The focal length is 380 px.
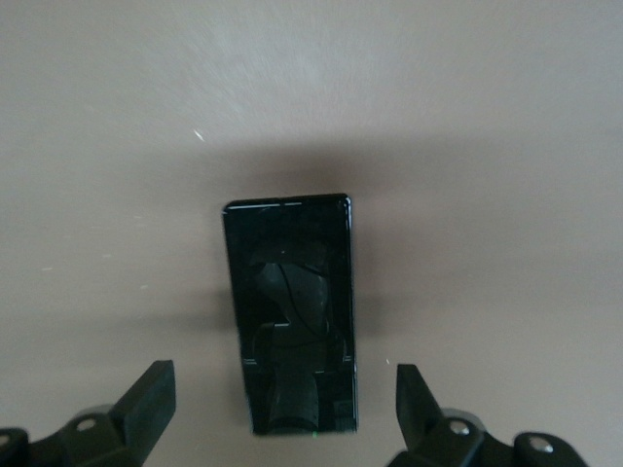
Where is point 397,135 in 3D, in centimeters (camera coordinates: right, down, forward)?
(4.6, -5.5, 20.7)

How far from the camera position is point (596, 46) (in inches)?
7.76

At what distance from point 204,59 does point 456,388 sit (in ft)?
0.840

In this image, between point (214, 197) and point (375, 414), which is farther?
point (375, 414)

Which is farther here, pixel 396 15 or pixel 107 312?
pixel 107 312

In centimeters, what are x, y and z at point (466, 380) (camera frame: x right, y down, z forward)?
(10.4, 9.9, 25.4)

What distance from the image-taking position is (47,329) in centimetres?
23.4

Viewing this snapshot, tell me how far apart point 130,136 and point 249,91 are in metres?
0.069

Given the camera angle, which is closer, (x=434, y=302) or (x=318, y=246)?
(x=318, y=246)

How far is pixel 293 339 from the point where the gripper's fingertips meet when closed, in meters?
0.061

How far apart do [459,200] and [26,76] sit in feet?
0.798

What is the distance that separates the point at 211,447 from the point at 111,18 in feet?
0.888

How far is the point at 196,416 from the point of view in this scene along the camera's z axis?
256mm

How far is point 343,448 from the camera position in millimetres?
266

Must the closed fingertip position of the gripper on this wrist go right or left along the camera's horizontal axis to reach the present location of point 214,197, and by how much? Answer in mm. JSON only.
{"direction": "left", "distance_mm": 46}

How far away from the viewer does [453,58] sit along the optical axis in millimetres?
197

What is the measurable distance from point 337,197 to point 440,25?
0.103 metres

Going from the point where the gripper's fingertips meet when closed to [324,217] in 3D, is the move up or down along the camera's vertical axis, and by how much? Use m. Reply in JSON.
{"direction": "up", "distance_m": 0.069}

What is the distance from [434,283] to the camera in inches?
9.17

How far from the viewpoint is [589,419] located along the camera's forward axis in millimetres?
266

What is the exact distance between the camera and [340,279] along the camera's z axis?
21.6 centimetres

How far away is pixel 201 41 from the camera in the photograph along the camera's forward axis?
7.54 inches

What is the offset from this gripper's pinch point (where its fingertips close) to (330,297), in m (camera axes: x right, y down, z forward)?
(0.020, -0.024, 0.054)

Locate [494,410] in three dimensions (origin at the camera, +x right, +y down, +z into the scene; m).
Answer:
(0.127, 0.123, 0.261)

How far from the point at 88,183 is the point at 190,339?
0.111 m
